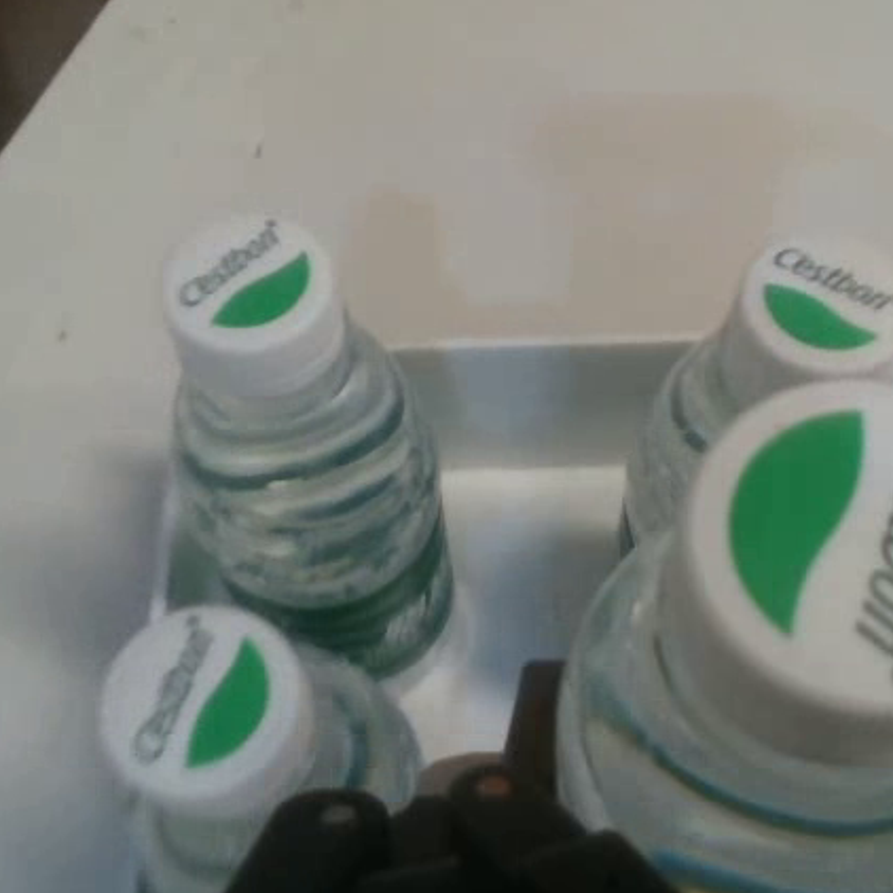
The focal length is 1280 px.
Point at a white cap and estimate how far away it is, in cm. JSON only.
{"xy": [250, 290], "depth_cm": 23.1}
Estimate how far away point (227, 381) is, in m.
0.236
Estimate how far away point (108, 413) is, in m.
0.431
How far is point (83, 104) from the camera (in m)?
0.492
